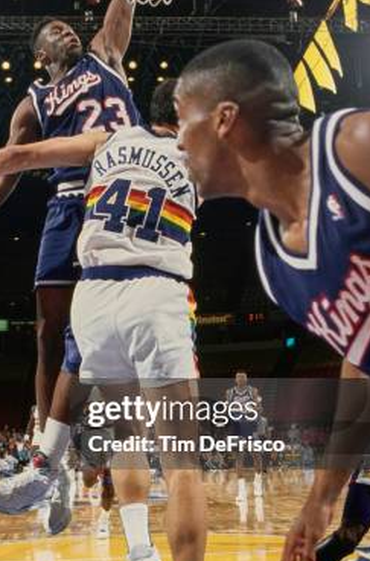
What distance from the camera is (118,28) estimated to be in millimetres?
4197

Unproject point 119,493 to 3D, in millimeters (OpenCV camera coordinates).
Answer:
(-286, 925, 3633)

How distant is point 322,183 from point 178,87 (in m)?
0.56

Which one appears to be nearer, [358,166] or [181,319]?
[358,166]

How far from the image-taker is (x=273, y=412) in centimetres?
2625

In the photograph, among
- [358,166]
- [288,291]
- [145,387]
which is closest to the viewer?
[358,166]

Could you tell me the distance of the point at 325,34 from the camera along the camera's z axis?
13284 mm

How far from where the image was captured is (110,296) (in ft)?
11.6

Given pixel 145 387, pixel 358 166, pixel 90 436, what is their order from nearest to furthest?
pixel 358 166, pixel 145 387, pixel 90 436

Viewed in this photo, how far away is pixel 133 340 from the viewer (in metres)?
3.51

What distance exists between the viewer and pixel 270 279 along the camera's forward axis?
2.28 meters

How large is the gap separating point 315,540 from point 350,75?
16.8m

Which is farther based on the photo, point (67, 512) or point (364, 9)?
point (364, 9)

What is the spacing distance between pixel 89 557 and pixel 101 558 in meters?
0.14

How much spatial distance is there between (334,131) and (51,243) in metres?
2.51

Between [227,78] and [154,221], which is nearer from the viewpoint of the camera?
[227,78]

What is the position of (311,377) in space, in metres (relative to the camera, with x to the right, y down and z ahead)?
(4.05, 3.11, 27.07)

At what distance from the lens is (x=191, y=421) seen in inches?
130

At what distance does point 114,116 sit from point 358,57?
14.0 meters

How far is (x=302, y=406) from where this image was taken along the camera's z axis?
27.4 metres

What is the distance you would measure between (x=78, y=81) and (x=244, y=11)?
12879 millimetres

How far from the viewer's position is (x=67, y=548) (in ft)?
25.9

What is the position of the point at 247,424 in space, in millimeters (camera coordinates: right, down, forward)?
(1002, 2319, 13536)
